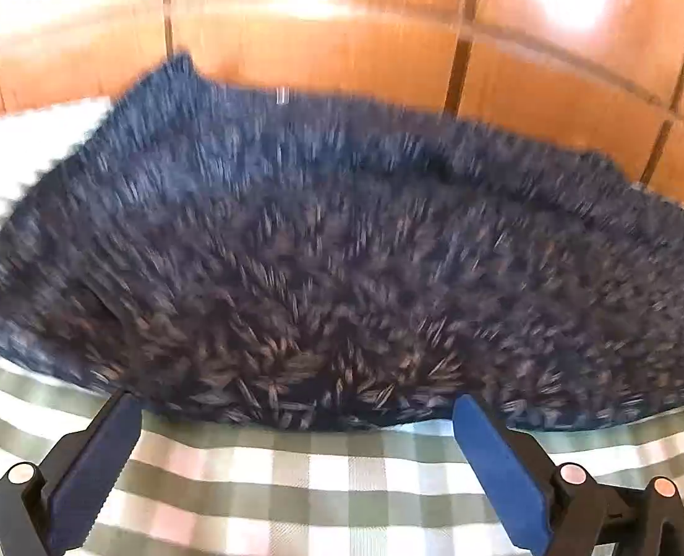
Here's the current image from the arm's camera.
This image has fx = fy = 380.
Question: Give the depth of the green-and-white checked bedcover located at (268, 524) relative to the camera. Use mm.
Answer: 119

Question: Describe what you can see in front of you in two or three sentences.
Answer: A dark fabric item with a leaf-like pattern lies across a green-and-white checked cloth. Behind it is a shiny orange-brown surface that looks like wood panelling, with a patch of white at the left. The two fingers of your gripper, with blue inner pads, show at the bottom of the view.

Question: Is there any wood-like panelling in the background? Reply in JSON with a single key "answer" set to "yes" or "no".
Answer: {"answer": "yes"}

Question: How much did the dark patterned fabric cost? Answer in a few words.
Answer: Can't tell from the photo.

